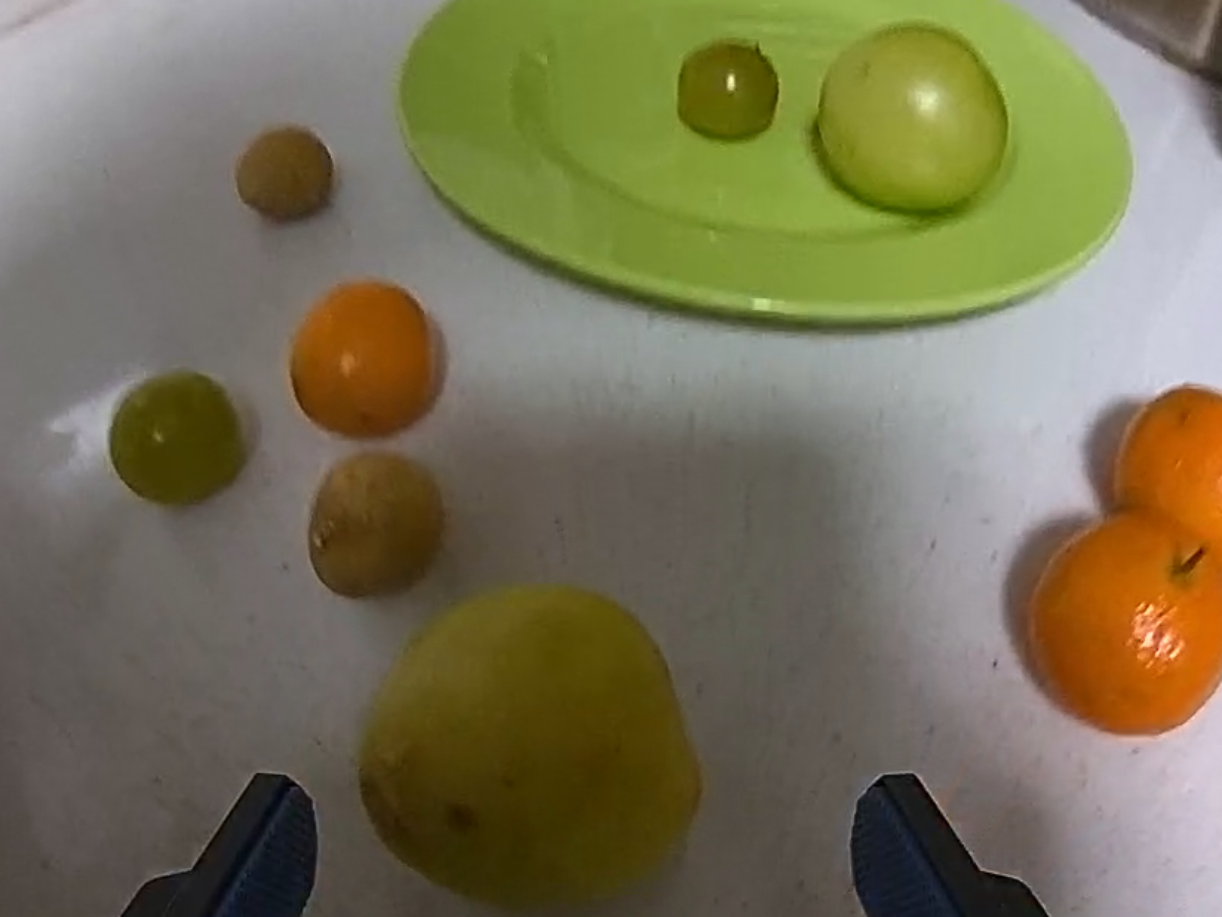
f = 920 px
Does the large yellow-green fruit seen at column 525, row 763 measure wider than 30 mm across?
Yes

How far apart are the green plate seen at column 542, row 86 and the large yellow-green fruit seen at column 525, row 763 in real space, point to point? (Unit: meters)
0.220

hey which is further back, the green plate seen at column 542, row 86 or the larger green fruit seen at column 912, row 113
green plate

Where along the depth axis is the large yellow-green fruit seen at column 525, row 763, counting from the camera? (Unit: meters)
0.115

